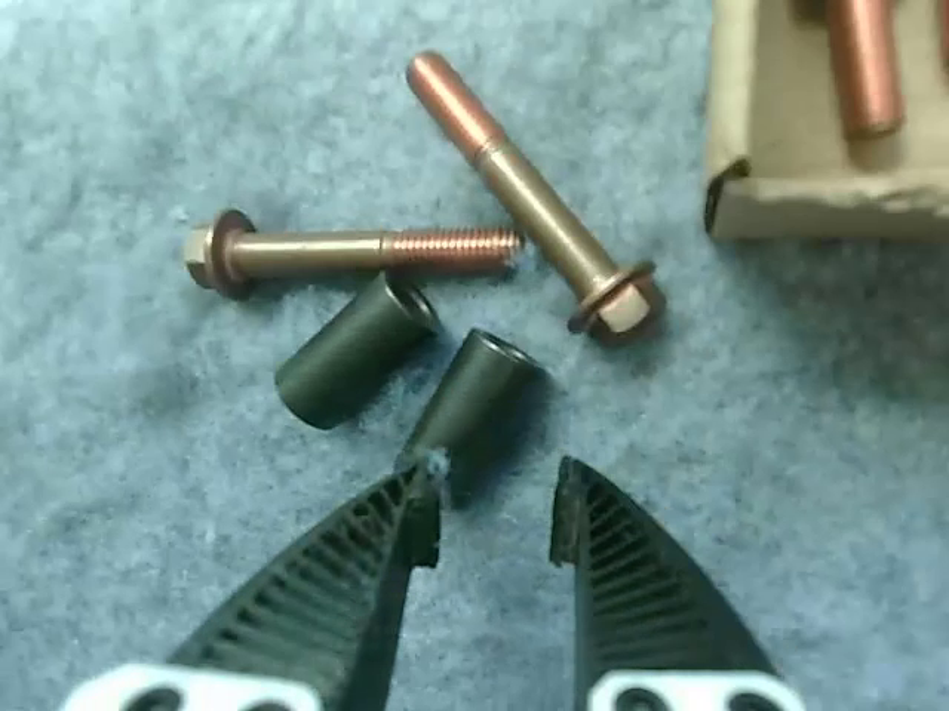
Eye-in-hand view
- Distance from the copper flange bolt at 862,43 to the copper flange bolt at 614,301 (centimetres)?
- About 5.9 cm
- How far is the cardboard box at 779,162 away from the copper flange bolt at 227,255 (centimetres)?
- About 11.6 cm
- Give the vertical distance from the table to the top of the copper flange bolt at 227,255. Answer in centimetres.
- About 1.6 cm
